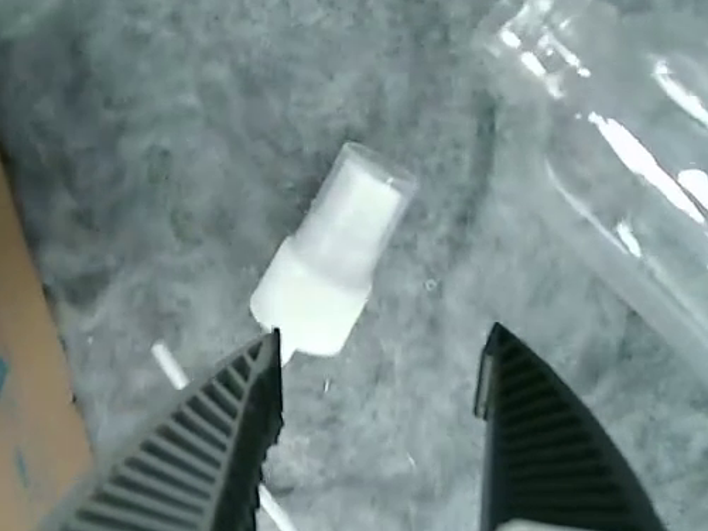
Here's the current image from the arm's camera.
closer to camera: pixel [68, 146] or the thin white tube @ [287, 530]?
pixel [68, 146]
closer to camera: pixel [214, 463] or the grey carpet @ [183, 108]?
pixel [214, 463]
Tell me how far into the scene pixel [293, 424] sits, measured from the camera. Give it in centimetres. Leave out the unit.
17.7
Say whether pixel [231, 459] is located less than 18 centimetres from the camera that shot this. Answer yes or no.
yes
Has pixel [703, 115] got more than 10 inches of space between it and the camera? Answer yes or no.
no
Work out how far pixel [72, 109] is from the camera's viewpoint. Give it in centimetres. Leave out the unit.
14.7
